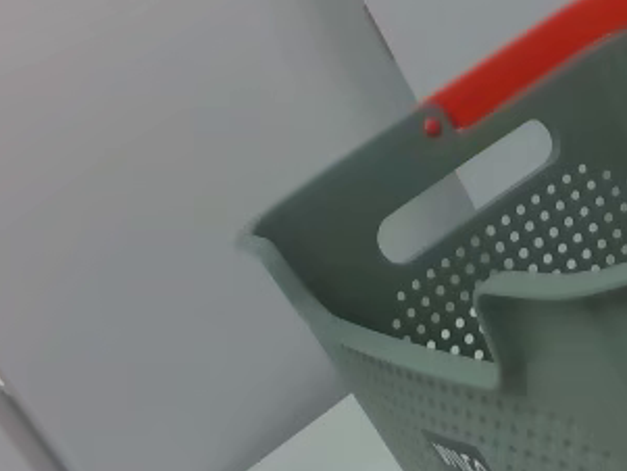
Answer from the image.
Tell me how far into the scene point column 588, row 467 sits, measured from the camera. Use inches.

Estimated at 14.3 in.

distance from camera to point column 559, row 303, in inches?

Maybe 12.2 in.

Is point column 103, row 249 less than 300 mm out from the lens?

no

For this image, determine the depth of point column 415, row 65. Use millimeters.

Close to 900 mm.

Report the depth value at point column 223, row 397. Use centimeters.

Depth: 88.6 cm.

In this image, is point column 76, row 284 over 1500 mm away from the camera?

no

